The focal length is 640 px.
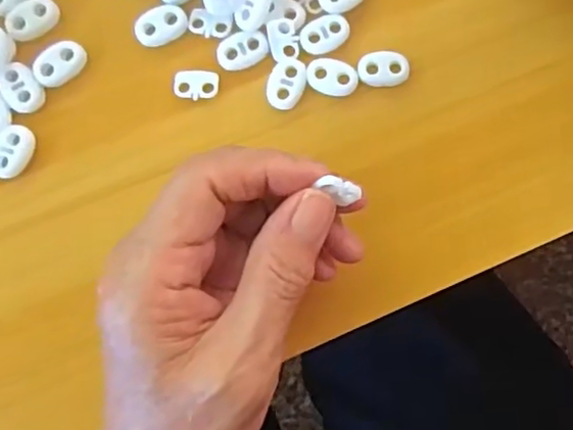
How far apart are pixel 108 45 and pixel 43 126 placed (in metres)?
0.04

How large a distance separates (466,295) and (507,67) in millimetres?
204

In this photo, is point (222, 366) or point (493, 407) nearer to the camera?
point (222, 366)

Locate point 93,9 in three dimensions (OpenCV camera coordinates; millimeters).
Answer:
(-84, -91, 292)

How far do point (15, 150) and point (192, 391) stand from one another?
0.452 feet

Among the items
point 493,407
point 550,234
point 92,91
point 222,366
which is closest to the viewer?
point 222,366

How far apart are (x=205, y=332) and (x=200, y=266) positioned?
21mm

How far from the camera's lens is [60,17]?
0.29 meters

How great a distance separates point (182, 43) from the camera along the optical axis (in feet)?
0.94

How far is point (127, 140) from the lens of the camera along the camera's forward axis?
0.947ft

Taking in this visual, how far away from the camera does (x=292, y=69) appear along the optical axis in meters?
0.28

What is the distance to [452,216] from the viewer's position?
27.3 cm

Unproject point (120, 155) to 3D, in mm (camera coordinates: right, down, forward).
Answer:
(-70, -26, 289)

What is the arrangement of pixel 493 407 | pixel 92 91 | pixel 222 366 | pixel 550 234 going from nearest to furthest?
1. pixel 222 366
2. pixel 550 234
3. pixel 92 91
4. pixel 493 407

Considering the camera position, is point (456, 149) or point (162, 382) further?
point (456, 149)

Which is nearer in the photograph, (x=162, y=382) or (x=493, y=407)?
(x=162, y=382)

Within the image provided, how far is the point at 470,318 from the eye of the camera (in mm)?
422

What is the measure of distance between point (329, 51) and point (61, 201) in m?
0.13

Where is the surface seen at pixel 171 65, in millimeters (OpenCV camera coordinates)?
(-49, -66, 286)

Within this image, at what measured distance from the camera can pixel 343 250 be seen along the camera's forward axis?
24.8cm

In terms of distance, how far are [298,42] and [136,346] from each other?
0.14 m

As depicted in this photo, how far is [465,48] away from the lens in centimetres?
26.8

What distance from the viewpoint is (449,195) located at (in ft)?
0.90
